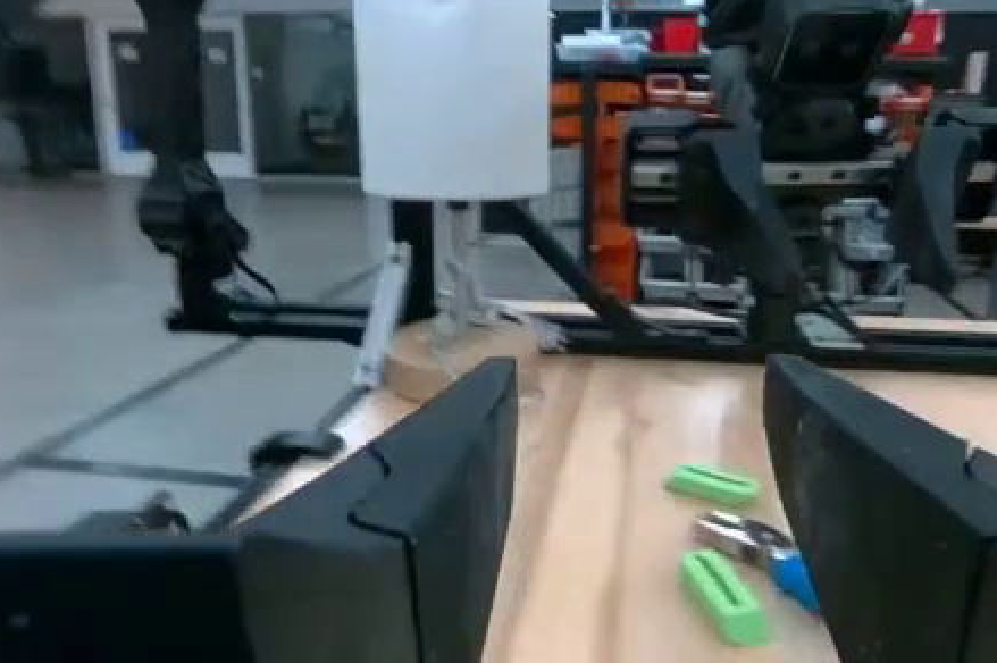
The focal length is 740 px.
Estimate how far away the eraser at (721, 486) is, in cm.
46.4
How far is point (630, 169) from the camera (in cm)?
33.3
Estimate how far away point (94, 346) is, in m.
3.20
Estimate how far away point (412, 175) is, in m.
0.57
